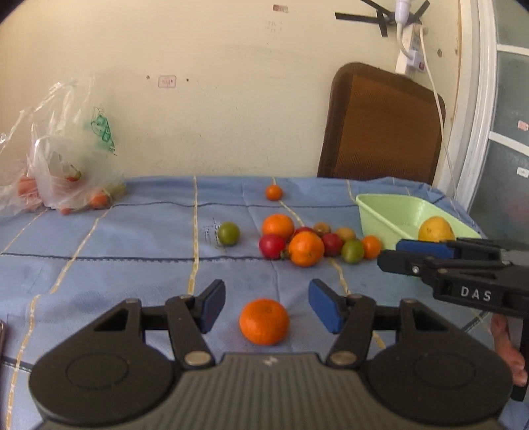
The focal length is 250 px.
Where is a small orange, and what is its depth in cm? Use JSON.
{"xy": [263, 320], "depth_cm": 17.2}
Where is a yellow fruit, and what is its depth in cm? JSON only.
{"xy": [436, 229], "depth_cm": 27.8}
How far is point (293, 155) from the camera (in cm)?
50.6
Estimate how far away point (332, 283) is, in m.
0.252
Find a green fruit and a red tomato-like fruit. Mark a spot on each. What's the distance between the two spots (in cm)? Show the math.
Green fruit: at (228, 233), depth: about 29.2 cm
Red tomato-like fruit: at (272, 245), depth: about 27.4 cm
Difference in the image plane: about 5.4 cm
Depth difference = 29.2 - 27.4 = 1.8 cm
Distance = sqrt(difference in the image plane^2 + depth difference^2) = sqrt(5.4^2 + 1.8^2) = 5.7 cm
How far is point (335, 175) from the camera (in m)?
0.529
